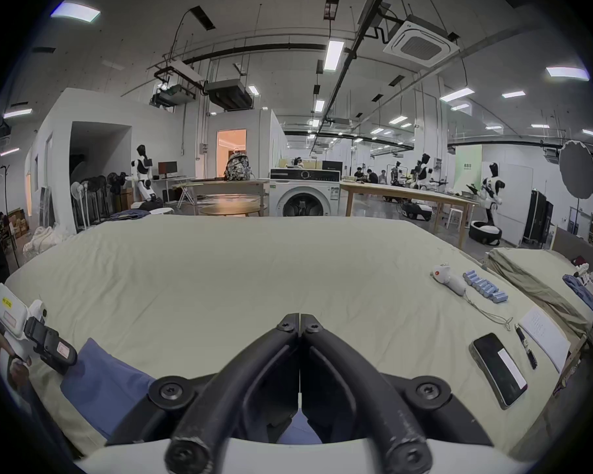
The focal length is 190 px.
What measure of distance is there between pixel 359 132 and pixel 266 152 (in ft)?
14.63

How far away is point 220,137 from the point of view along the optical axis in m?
6.01

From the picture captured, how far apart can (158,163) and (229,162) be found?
13.863ft

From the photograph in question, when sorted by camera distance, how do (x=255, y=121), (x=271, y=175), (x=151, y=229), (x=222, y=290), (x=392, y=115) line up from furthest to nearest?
(x=392, y=115) → (x=255, y=121) → (x=271, y=175) → (x=151, y=229) → (x=222, y=290)

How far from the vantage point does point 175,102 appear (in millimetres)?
4093

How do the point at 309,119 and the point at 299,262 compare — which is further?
the point at 309,119

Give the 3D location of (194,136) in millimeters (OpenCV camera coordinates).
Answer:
(-3371, -3301, 4968)

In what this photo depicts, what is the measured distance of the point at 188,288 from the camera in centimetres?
38.2

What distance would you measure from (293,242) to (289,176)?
0.94m

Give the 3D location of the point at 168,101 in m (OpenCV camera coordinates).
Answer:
(-4.045, -4.242, 3.868)

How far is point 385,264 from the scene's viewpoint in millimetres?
521

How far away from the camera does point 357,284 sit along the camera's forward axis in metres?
0.43

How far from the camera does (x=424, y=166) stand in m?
3.40

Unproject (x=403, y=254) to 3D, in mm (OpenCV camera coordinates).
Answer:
(375, 64, 582)

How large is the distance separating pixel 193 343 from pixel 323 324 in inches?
9.05

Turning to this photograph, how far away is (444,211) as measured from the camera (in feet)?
14.85

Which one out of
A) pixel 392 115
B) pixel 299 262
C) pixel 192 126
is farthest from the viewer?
pixel 392 115

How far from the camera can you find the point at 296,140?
24.972ft

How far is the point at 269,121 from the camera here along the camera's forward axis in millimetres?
5599

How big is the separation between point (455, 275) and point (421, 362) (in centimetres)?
30.9

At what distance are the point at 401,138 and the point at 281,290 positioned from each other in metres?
9.23

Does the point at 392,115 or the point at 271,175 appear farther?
the point at 392,115

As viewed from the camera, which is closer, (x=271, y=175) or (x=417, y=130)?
(x=271, y=175)
